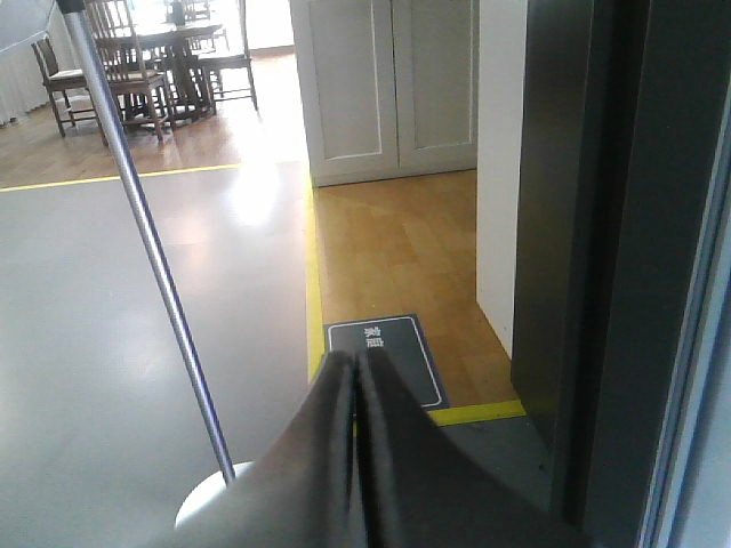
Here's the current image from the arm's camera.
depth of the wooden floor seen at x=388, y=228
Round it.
about 2.3 m
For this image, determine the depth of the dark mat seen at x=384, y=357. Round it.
about 0.1 m
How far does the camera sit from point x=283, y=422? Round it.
about 1.4 m
